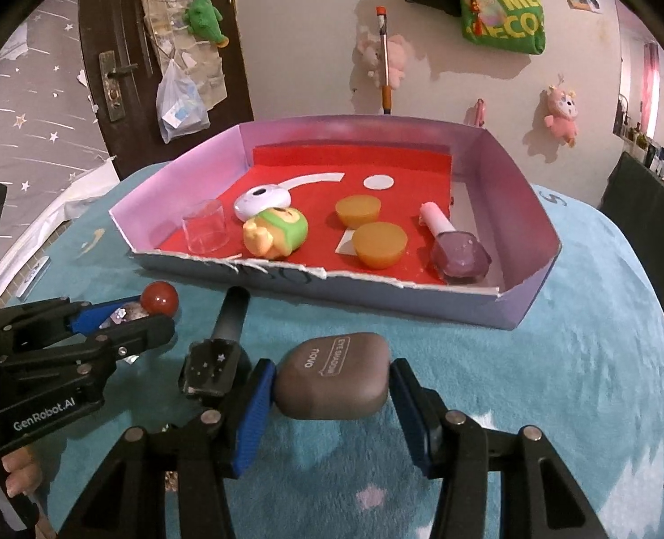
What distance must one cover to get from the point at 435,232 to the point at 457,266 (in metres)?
0.04

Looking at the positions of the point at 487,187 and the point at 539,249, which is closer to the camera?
the point at 539,249

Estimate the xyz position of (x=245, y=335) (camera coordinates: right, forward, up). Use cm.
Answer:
(-5.1, 15.3, -3.8)

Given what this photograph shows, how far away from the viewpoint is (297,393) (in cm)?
10.0

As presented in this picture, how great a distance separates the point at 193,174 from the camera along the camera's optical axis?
0.898 feet

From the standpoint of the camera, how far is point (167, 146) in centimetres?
76.7

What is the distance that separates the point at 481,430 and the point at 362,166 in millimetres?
287

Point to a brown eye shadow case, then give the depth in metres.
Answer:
(331, 376), 0.101 metres

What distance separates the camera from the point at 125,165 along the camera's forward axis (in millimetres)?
622

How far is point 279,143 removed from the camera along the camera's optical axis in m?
0.32

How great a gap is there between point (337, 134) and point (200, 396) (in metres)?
0.29

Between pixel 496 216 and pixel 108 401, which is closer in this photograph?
pixel 108 401

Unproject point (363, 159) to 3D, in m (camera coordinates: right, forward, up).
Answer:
(0.035, 0.294, 0.126)

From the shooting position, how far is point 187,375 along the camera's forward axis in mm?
116

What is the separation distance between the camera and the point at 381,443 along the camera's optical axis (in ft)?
0.34

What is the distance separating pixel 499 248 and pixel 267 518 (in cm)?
22.6

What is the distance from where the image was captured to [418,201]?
237mm

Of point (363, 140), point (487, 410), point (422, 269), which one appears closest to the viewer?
point (487, 410)
